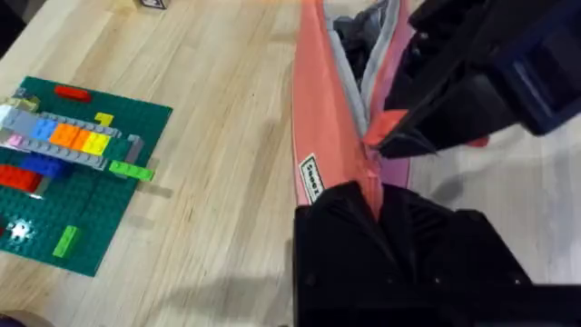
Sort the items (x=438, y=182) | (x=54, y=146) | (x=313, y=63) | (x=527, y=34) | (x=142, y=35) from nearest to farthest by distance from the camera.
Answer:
(x=527, y=34) < (x=313, y=63) < (x=54, y=146) < (x=438, y=182) < (x=142, y=35)

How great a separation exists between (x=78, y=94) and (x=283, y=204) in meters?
0.225

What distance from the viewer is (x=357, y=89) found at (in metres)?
0.203

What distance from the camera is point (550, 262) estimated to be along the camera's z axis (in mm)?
257

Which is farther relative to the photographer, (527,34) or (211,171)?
(211,171)

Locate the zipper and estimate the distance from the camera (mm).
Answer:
(383,125), 186 mm

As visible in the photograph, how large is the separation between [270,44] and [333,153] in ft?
0.660

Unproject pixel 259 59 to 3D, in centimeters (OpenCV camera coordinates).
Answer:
(-3.0, -11.1, 34.3)

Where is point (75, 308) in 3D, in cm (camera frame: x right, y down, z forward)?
(-16.2, 10.8, 25.2)

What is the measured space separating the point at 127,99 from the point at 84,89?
48 mm

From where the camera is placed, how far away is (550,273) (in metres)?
0.254

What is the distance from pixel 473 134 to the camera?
126 millimetres

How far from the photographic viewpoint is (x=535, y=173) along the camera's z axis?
0.942 ft

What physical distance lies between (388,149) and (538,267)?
0.599 feet

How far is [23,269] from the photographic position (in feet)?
0.865

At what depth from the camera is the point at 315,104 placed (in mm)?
214

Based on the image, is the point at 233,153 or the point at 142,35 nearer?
the point at 233,153

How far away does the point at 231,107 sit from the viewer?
321 millimetres
